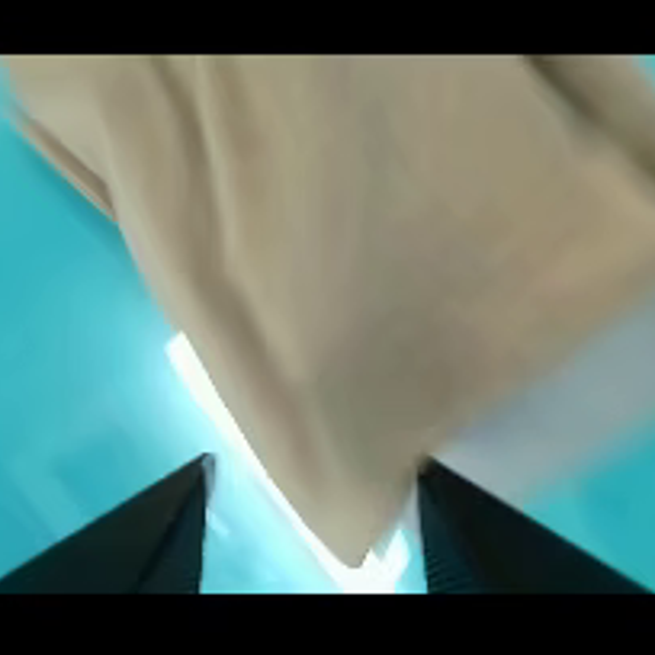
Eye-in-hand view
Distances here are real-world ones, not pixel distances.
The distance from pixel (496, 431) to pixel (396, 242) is 10.4 cm.
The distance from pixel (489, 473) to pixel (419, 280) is 10.4 cm.
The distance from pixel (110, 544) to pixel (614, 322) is 28.0 cm.
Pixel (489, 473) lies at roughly 36.5 cm from the camera.
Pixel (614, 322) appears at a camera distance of 33.9 cm.
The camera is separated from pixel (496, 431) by 35.9 cm.
